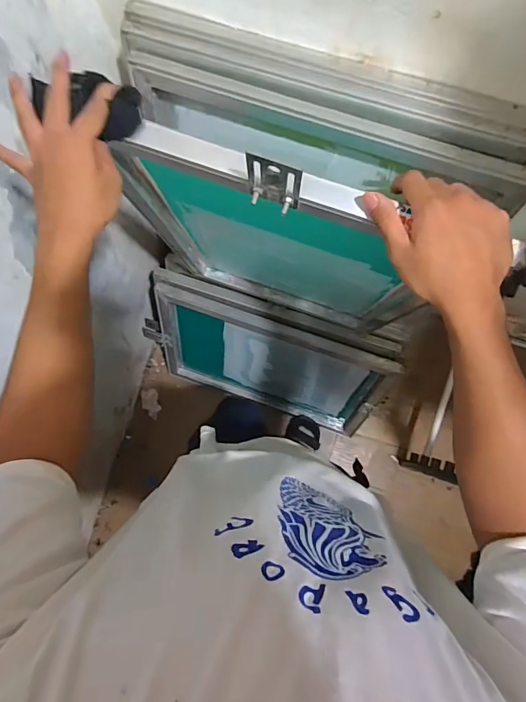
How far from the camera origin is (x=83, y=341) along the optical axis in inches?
15.85

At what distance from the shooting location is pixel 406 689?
8.53 inches

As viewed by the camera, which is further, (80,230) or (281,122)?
(281,122)

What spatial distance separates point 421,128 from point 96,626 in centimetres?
73.2

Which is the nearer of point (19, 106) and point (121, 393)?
point (19, 106)

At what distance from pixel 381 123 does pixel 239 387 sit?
92.6 centimetres

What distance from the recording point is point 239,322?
3.744 ft

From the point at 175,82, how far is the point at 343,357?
718 millimetres

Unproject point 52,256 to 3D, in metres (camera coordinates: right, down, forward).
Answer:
(-0.190, -0.085, 0.375)

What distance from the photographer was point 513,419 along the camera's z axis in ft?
1.159

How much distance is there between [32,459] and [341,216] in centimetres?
35.6

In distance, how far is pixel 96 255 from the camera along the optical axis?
36.79 inches

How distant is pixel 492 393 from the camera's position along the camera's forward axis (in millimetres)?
356

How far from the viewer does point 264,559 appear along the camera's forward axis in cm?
28.6

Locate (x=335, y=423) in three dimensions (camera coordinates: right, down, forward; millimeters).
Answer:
(248, 248, 1426)

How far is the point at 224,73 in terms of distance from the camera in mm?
697

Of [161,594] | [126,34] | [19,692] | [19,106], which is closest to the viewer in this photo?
[19,692]

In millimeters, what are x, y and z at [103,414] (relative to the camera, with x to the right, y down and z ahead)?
(-479, 190, 1242)

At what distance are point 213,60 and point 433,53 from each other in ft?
1.140

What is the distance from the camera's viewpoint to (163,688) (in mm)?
195

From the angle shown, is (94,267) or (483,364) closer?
(483,364)

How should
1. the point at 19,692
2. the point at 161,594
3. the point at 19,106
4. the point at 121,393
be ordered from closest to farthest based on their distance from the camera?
the point at 19,692 < the point at 161,594 < the point at 19,106 < the point at 121,393

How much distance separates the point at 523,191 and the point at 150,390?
1.222 meters
